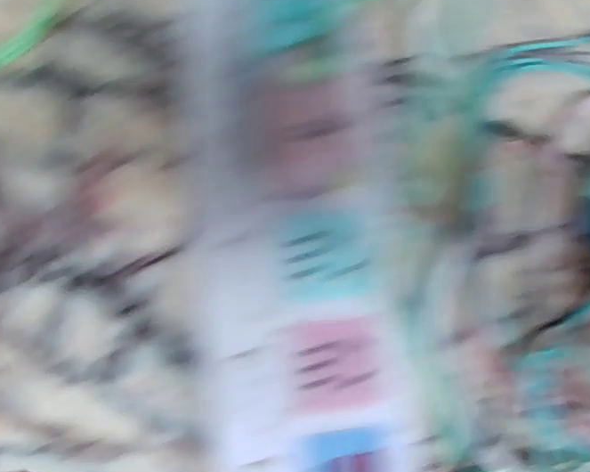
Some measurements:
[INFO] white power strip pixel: (320, 321)
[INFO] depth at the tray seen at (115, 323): not in view
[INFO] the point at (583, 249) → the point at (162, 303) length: 0.205 m
